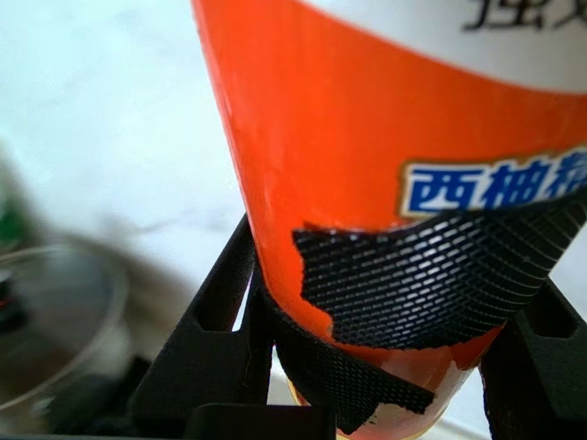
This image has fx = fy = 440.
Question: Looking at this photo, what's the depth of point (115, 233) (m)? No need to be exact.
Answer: about 0.60 m

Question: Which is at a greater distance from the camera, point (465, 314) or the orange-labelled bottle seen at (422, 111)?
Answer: point (465, 314)

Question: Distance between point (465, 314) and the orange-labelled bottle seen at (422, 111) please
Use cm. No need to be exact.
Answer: about 4 cm

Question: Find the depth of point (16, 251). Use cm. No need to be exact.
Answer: about 70 cm

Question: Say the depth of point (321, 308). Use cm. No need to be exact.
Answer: about 7 cm

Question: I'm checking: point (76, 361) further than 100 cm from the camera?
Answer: no

